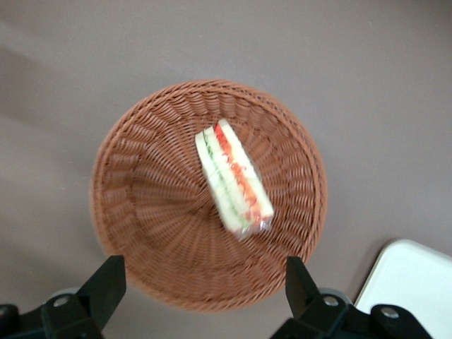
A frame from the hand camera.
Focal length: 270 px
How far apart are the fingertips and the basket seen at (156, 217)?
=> It's 233 millimeters.
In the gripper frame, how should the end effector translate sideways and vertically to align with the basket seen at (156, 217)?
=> You'd move 86 millimeters left and 44 millimeters down.
